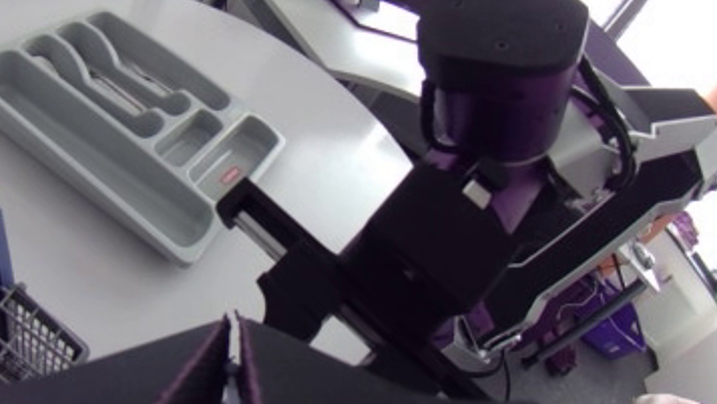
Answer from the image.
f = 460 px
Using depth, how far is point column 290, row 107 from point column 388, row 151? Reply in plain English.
The segment joining point column 290, row 107 and point column 388, row 151 has a length of 0.210 m.
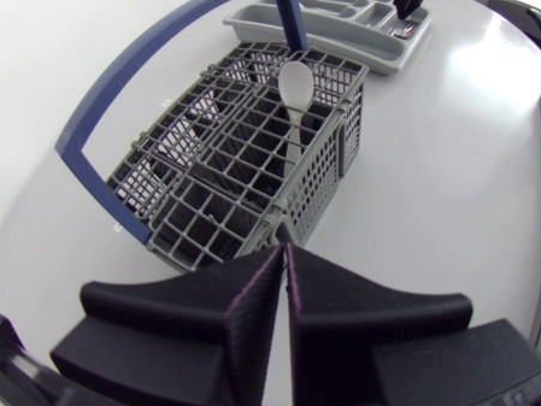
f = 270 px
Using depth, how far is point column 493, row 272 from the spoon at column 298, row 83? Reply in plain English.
The segment joining point column 493, row 272 and the spoon at column 298, row 83 has a length of 0.267 m.
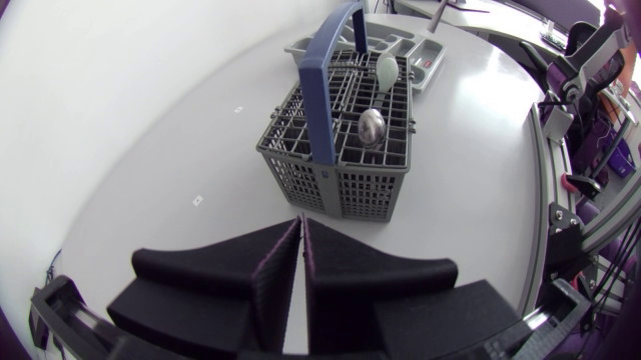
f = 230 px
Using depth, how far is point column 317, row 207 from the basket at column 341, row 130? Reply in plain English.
The segment joining point column 317, row 207 and the basket at column 341, row 130 has a length of 0.109 m.
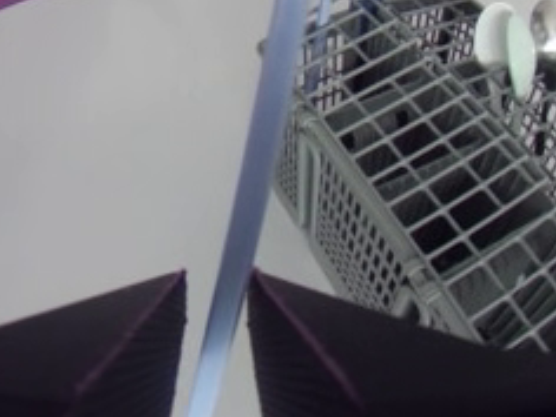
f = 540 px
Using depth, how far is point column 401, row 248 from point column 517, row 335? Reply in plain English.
The segment joining point column 401, row 248 and point column 517, row 335 has a length of 0.058 m.
